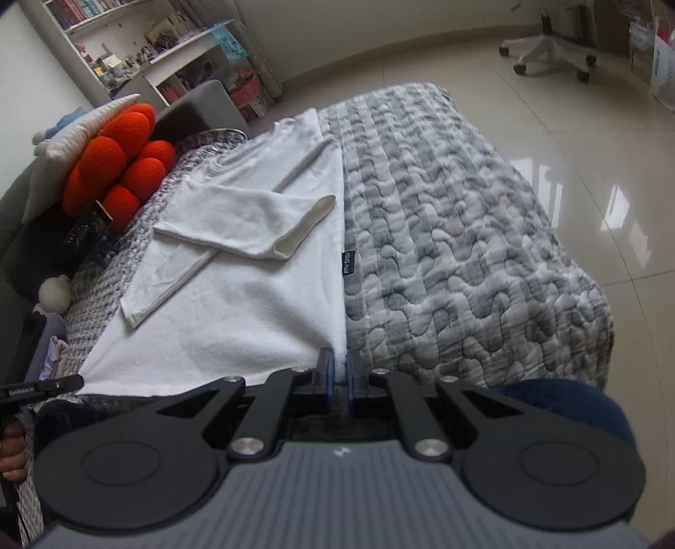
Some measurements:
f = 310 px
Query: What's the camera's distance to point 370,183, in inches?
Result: About 12.9 in
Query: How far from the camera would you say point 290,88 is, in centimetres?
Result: About 200.1 cm
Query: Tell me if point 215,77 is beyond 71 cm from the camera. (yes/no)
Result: Yes
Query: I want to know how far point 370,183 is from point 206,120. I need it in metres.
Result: About 0.675 m
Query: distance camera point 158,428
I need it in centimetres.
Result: About 5.6 cm
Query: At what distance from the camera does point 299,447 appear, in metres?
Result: About 0.057 m
